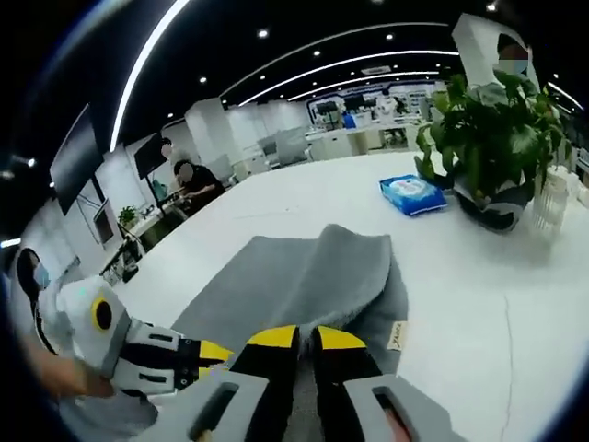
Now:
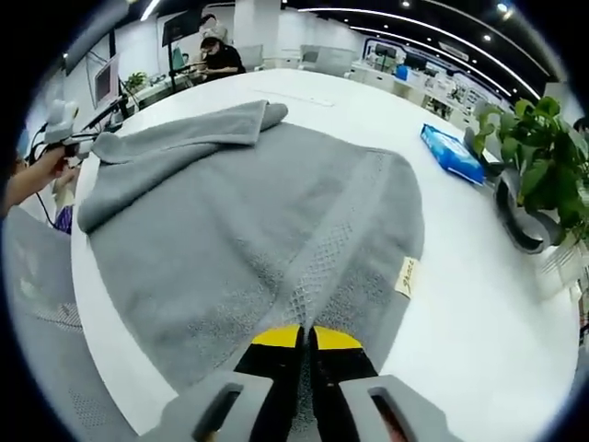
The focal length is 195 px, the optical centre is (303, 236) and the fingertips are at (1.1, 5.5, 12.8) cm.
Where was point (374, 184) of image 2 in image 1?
[351, 270]
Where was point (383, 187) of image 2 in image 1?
[358, 273]
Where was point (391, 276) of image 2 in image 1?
[382, 341]
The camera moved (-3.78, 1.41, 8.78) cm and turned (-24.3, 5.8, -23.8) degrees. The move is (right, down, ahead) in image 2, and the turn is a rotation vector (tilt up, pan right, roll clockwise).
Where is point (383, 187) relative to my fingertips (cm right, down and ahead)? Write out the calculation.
Same point in image 1: (358, 273)
Lens distortion: too large to triangulate
Estimated depth: about 19.2 cm
Right of the camera: about 8.6 cm
Down from the camera: about -5.2 cm
From the fingertips = (right, down, depth) - fingertips = (8.6, -5.2, 19.2) - (1.1, 5.5, 12.8) = (7.5, -10.7, 6.4) cm
Would the fingertips close on that exact spot? no
